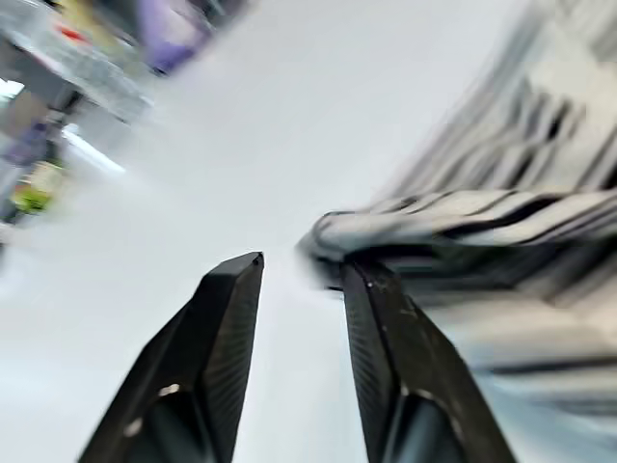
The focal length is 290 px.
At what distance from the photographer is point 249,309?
80mm

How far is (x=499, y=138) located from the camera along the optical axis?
15.2 cm

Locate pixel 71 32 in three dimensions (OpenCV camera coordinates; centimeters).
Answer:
(-31.0, -28.1, 37.2)

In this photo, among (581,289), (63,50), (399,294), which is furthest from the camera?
(63,50)

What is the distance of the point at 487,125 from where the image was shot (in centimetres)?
15.7

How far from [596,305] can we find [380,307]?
0.287ft

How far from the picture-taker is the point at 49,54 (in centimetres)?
36.2

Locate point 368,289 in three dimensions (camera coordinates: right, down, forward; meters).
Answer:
(0.014, 0.010, 0.070)

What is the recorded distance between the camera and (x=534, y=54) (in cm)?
15.5

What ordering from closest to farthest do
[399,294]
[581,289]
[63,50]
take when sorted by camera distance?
1. [399,294]
2. [581,289]
3. [63,50]

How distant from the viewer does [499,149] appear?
0.149 m

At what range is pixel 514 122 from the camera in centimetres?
15.3

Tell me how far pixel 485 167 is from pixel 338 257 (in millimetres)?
106

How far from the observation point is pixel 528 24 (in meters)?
0.160

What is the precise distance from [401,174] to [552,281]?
81 mm

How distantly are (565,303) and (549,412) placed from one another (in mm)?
38

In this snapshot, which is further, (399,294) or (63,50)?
(63,50)

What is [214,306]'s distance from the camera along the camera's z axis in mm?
64

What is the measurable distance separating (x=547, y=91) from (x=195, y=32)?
1.764 feet

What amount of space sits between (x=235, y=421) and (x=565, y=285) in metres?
0.118

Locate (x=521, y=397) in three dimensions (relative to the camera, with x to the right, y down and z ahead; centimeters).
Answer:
(7.3, 5.2, 10.1)
